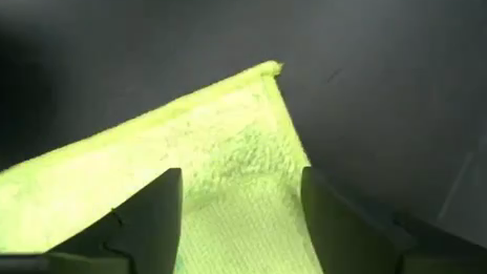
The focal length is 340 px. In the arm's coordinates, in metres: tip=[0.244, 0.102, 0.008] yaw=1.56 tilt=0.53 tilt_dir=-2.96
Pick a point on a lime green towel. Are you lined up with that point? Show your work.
Lime green towel: at (220, 133)
Spot straight below the gripper: (244, 185)
Error right in the picture ≈ -0.008 m
Error up in the picture ≈ 0.019 m
Picture right, in the arm's axes = (cos(yaw), sin(yaw)) = (cos(1.56), sin(1.56)) = (0.011, 1.000)
Picture up, in the arm's axes = (-sin(yaw), cos(yaw)) = (-1.000, 0.011)
Move = error right * picture right + error up * picture up = -0.008 * (0.011, 1.000) + 0.019 * (-1.000, 0.011) = (-0.019, -0.008) m
Target = tip + move = (0.244, 0.102) + (-0.019, -0.008) = (0.225, 0.094) m
Distance to move = sqrt((-0.019)^2 + (-0.008)^2) = 0.021 m
Lined up (within 0.02 m)? 0.021 >= 0.02, so no
